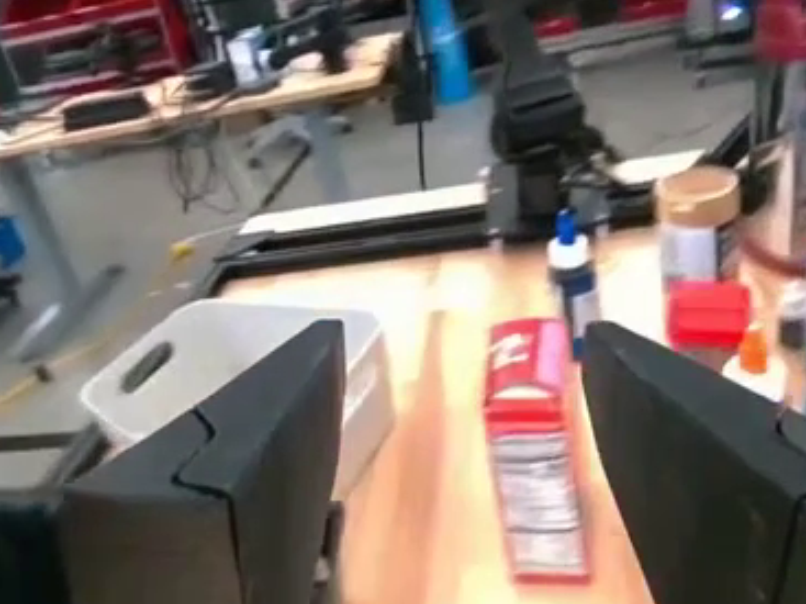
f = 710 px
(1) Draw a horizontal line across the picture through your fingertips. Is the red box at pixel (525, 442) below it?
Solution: yes
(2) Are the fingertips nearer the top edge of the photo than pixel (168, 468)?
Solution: yes
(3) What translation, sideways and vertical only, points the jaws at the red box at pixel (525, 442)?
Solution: 47 millimetres right and 151 millimetres down
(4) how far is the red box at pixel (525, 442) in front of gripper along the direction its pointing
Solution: about 185 millimetres
